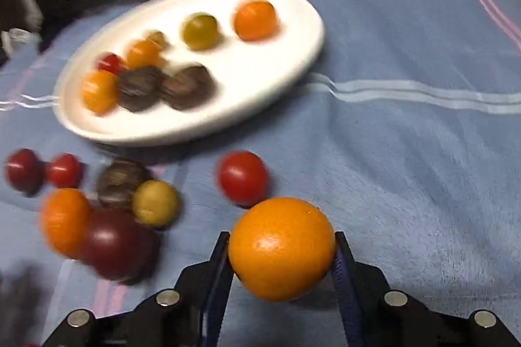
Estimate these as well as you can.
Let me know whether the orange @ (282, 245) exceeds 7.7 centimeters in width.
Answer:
No
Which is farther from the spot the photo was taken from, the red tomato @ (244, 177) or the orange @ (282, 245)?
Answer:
The red tomato is further.
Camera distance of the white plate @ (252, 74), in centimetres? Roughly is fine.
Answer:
Close to 25 centimeters.
